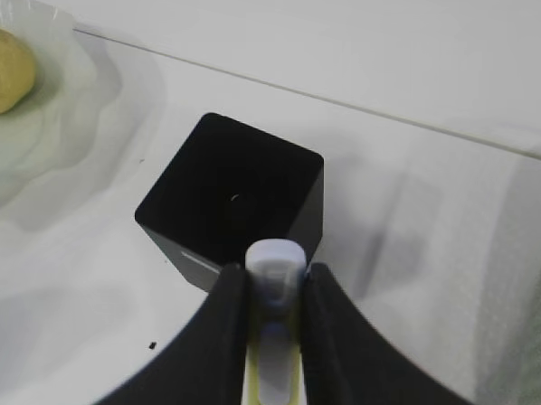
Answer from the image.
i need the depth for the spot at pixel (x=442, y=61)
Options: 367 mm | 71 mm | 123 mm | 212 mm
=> 367 mm
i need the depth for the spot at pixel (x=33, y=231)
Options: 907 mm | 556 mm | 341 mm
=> 341 mm
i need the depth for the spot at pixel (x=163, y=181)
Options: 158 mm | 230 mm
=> 230 mm
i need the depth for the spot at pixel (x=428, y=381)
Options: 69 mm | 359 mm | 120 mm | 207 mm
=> 69 mm
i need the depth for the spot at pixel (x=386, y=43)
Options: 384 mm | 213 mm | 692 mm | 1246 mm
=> 384 mm
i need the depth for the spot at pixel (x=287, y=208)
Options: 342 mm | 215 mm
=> 215 mm
